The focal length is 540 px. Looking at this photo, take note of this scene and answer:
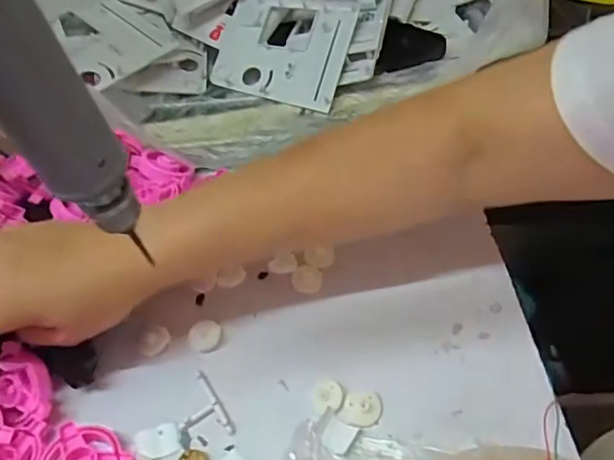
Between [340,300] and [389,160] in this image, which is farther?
[340,300]

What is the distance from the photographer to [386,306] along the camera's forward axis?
40.5cm

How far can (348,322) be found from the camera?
40.3 cm

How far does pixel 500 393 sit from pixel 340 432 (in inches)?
4.20

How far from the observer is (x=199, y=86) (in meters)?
0.588

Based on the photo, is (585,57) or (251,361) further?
(251,361)

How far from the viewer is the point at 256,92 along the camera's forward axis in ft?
1.834

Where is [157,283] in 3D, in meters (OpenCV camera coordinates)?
(-0.096, 0.034, 0.356)

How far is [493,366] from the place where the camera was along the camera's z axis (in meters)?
0.367

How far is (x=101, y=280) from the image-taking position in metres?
0.340

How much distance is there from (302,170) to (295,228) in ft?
0.130

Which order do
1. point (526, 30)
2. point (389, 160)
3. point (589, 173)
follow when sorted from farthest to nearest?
point (526, 30)
point (389, 160)
point (589, 173)

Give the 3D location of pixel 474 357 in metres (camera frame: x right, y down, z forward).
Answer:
(0.115, 0.087, 0.372)

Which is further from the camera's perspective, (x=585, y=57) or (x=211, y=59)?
(x=211, y=59)

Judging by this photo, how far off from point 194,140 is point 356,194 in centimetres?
24.3

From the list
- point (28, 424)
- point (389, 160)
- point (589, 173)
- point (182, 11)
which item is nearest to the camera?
point (589, 173)

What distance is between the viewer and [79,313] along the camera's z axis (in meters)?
0.341

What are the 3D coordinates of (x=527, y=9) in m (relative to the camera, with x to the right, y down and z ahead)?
(0.218, -0.217, 0.520)

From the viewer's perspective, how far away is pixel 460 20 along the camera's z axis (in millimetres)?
592

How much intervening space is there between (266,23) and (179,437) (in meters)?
0.417

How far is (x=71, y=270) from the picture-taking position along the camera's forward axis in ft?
1.101

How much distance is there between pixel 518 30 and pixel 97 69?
0.422m
